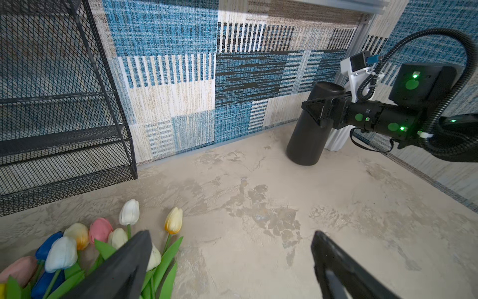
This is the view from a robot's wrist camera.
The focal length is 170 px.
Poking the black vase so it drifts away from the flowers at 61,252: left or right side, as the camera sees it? Left.
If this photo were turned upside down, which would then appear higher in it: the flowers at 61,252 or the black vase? The flowers.
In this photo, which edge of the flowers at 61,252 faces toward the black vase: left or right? Right.
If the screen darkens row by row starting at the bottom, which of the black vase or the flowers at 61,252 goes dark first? The flowers.
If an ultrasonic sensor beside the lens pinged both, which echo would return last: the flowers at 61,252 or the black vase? The black vase.
